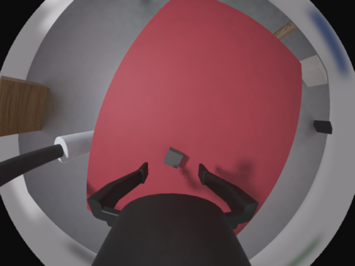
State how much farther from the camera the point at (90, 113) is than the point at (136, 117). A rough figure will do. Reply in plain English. Measured from the camera, the point at (90, 113) sits behind the point at (136, 117) by 88 centimetres.
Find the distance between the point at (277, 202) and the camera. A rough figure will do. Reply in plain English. The picture puts the point at (277, 202) at a depth of 144 centimetres.
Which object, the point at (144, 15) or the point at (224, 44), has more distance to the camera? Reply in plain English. Of the point at (144, 15) and the point at (224, 44), the one farther from the camera is the point at (144, 15).
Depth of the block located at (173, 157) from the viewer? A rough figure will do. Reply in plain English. The block located at (173, 157) is at a depth of 24 centimetres.
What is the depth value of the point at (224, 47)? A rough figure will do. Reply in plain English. The distance from the camera to the point at (224, 47) is 25 centimetres.
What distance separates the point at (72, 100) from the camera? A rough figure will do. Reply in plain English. The point at (72, 100) is at a depth of 111 centimetres.
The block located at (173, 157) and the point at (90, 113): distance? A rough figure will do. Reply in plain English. The actual distance between the block located at (173, 157) and the point at (90, 113) is close to 142 centimetres.
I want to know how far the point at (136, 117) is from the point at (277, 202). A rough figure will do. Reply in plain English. The estimated distance from the point at (277, 202) to the point at (136, 117) is 284 centimetres.
